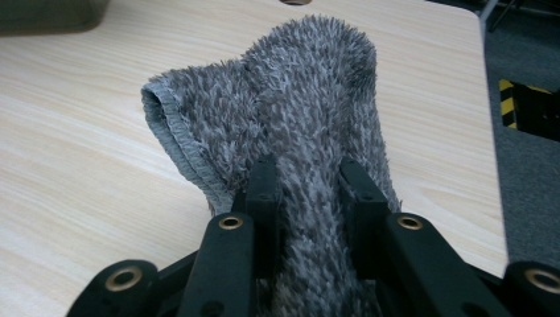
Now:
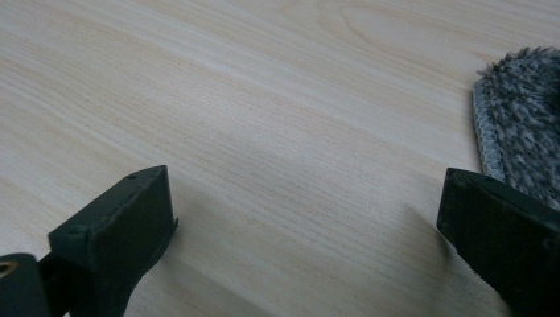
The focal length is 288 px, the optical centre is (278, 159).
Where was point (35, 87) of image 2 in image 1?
[37, 192]
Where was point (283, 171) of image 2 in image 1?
[191, 235]
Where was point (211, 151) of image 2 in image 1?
[149, 226]
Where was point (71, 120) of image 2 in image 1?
[61, 213]
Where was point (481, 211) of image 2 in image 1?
on the gripper
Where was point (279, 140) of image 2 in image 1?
[190, 216]
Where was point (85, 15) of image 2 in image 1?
[70, 138]
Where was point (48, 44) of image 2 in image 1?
[45, 161]
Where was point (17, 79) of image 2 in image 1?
[25, 188]
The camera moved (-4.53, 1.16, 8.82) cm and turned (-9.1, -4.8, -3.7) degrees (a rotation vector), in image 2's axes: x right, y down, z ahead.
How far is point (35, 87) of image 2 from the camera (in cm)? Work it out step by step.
Same point in image 1: (37, 192)
Lens distortion: small
Without the rotation = (37, 192) rotated by (9.1, 4.8, 3.7) degrees = (76, 132)
Parallax in y = 132 - 87 = 45 px
Pixels from centre = 132 - 159 = -27 px
Depth = (focal length × move down - pixels from centre × move ahead) / parallax = (288 × 1.16 - (-27) × 8.82) / 45 = (334.08 - (-238.14)) / 45 = 572.22 / 45 = 12.7 cm
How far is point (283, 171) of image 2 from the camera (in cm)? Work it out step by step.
Same point in image 1: (191, 235)
Lens distortion: small
Without the rotation = (191, 235) rotated by (9.1, 4.8, 3.7) degrees = (216, 182)
Parallax in x = 216 - 283 = -67 px
Pixels from centre = 216 - 278 = -62 px
Depth = (focal length × move right - pixels from centre × move ahead) / parallax = (288 × (-4.53) - (-62) × 8.82) / (-67) = (-1304.64 - (-546.84)) / (-67) = -757.8 / (-67) = 11.3 cm
